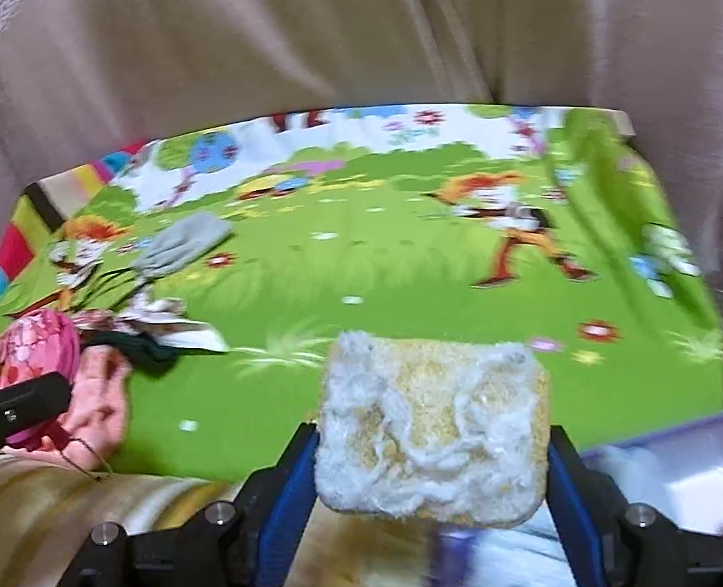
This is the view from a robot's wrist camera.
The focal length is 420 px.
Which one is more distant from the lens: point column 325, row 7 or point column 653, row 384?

Point column 325, row 7, it's more distant.

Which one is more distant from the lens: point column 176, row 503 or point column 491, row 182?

Point column 491, row 182, it's more distant.

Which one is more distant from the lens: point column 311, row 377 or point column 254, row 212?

Point column 254, row 212, it's more distant.

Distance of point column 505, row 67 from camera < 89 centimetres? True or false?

true

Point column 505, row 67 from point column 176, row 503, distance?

Looks like 72.3 centimetres.

